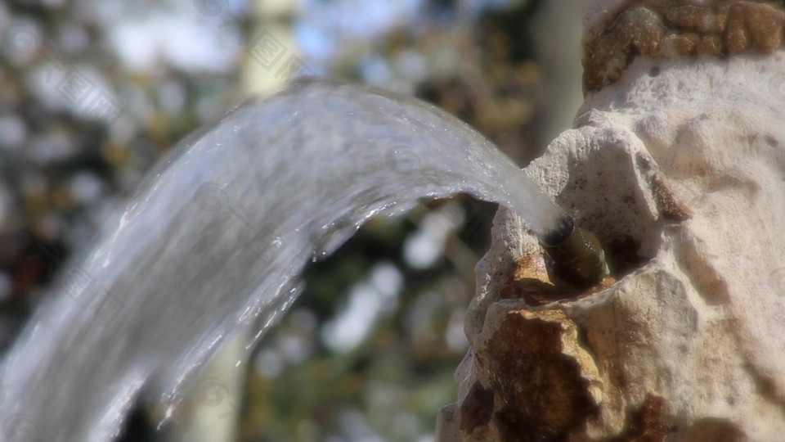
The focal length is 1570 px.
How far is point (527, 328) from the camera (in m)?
0.679
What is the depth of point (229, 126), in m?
0.726
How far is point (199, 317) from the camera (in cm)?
72.9
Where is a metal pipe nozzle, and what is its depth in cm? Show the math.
Location: (575, 254)
Edges: (553, 230), (599, 281)
Size in the image = √((599 − 553)² + (281 − 230)²) = 69 px
True size ≈ 3.1 cm
Depth = focal length × true size / size in the image = 1570 × 3.1 / 69 = 70.5 cm
